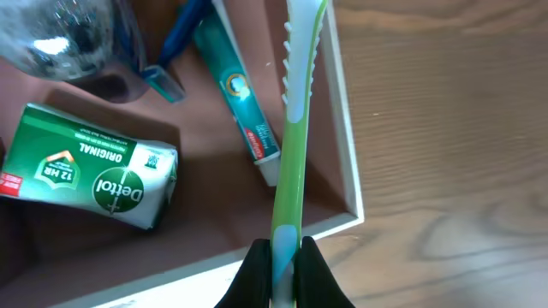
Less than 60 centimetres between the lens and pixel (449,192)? yes
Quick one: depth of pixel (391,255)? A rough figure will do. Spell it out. twenty-seven centimetres
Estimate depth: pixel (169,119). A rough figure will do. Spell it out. twenty centimetres
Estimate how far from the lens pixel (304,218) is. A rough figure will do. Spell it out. sixteen centimetres
